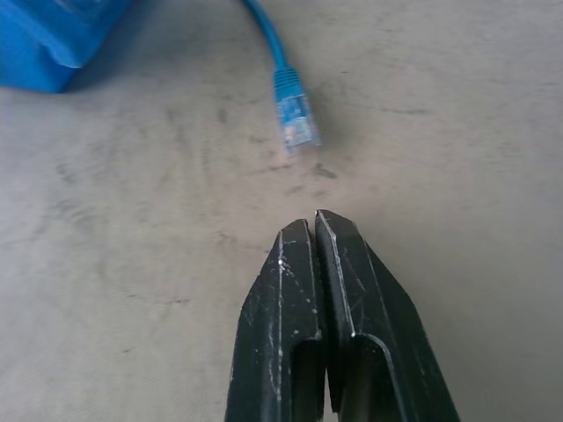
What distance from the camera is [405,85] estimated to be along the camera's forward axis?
0.139 metres

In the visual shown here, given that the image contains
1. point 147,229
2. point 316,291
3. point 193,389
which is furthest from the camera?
point 147,229

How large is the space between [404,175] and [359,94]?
3.9cm

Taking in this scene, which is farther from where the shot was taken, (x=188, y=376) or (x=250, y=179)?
(x=250, y=179)

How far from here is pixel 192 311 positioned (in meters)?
0.097

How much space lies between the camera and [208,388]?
0.088 meters

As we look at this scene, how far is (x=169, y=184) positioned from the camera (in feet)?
0.379

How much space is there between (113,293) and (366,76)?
121 mm

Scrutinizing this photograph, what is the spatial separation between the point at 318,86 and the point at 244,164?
4.6 centimetres

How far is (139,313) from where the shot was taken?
97 mm

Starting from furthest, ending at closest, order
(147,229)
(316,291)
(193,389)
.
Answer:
(147,229)
(193,389)
(316,291)

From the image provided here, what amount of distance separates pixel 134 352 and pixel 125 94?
0.094 metres

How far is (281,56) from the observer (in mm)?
138

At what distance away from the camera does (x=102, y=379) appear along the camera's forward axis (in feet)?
0.293

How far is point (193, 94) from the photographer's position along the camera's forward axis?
5.24 inches

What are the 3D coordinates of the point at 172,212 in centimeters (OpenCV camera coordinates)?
(-3.5, 0.0, 11.1)

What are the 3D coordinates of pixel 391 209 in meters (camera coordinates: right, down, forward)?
(0.035, -0.001, 0.112)

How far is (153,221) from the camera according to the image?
11.0 centimetres

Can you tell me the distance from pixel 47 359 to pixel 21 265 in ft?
0.100

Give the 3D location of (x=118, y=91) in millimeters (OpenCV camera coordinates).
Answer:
(-63, -47, 133)

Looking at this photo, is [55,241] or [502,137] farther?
[502,137]

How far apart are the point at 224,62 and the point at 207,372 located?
0.376ft

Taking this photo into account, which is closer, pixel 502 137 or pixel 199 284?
pixel 199 284
